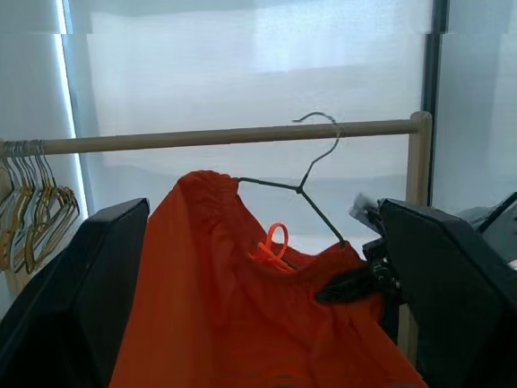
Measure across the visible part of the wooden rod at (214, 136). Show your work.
True size: about 64.8 cm
Edge pixels: (44, 147), (418, 125)
Size in the image = sqrt((418 - 44)^2 + (147 - 125)^2) = 375 px
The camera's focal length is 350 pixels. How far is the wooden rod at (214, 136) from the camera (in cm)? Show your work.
Depth = focal length * true size / size in the image = 350 * 64.8 / 375 = 60.5 cm
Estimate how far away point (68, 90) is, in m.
0.946
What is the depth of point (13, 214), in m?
0.632
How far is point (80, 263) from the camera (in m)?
0.067
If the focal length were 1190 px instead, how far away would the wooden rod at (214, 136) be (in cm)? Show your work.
Depth = focal length * true size / size in the image = 1190 * 64.8 / 375 = 205.6 cm
